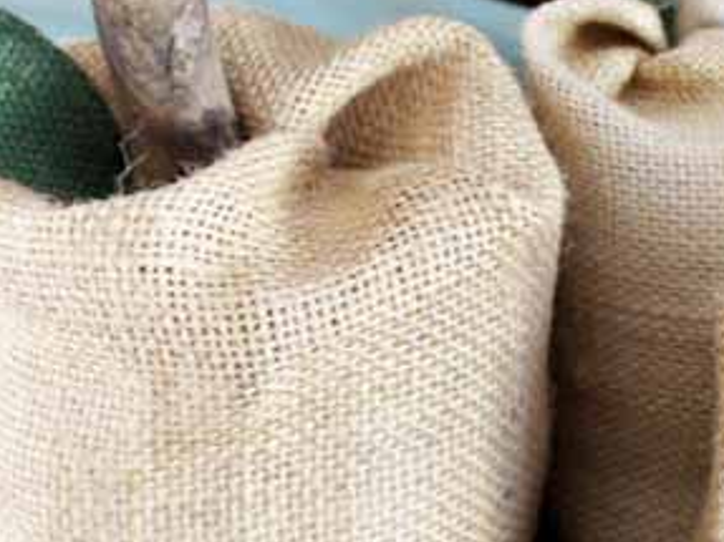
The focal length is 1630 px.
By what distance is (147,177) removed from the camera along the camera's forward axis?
47 centimetres

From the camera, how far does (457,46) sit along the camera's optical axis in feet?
1.59

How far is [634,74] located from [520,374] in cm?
11

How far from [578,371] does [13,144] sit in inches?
7.5

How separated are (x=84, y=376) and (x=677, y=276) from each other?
0.18 metres

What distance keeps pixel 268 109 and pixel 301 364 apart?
0.30 ft

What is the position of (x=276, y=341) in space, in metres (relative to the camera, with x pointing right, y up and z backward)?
(-0.02, -0.02, -0.42)

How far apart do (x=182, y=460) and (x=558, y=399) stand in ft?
0.50

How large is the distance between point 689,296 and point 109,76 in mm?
186

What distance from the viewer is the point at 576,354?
528mm

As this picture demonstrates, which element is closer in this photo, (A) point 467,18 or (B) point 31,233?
(B) point 31,233

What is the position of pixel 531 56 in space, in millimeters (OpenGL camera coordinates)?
(52, 66, -500)

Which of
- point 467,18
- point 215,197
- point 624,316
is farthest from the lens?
point 467,18

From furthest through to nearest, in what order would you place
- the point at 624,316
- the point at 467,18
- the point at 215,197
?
the point at 467,18 > the point at 624,316 > the point at 215,197

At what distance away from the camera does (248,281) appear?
1.39ft

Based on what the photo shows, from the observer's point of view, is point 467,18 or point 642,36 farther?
point 467,18

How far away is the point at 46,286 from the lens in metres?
0.43

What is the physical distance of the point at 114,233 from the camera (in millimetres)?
413

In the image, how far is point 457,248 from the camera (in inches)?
16.9

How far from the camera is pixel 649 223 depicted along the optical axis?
489 millimetres

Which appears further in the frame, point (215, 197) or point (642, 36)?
point (642, 36)

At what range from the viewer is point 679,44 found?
20.8 inches

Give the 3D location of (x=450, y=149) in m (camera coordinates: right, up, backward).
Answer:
(0.02, 0.03, -0.46)
